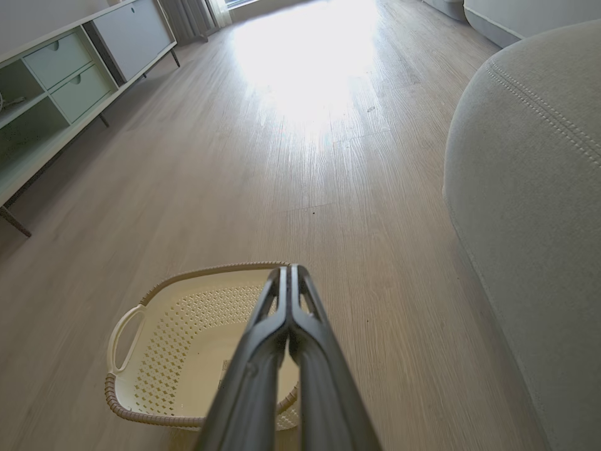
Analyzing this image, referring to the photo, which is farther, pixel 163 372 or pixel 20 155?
pixel 20 155

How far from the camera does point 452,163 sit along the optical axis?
48.0cm

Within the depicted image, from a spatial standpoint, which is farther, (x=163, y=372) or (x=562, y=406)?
(x=163, y=372)

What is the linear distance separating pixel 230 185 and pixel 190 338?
0.554 metres

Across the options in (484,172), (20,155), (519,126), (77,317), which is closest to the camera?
(519,126)

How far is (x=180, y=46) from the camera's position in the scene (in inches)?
115.50

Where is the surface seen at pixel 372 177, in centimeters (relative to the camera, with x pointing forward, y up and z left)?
(84.0, 12.9, -19.1)

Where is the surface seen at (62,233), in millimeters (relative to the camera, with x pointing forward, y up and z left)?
(1054, -28, 852)

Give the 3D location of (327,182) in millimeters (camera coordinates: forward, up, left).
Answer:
(874, 120, -76)

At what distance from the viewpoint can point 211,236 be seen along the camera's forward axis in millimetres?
834

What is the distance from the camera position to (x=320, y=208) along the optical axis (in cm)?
80.2

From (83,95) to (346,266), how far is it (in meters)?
1.540

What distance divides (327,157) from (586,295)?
78.6cm

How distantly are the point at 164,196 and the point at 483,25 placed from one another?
52.67 inches

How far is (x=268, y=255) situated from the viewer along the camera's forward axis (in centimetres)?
73.0

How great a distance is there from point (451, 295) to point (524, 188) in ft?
0.969

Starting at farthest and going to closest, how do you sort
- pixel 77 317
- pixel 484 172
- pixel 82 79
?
1. pixel 82 79
2. pixel 77 317
3. pixel 484 172

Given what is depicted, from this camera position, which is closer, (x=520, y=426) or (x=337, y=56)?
(x=520, y=426)

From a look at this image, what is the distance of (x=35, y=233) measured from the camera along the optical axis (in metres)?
1.111

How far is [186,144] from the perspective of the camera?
1.311m

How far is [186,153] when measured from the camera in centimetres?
124.6

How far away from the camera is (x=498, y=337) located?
485 mm

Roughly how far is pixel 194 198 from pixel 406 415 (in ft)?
2.678
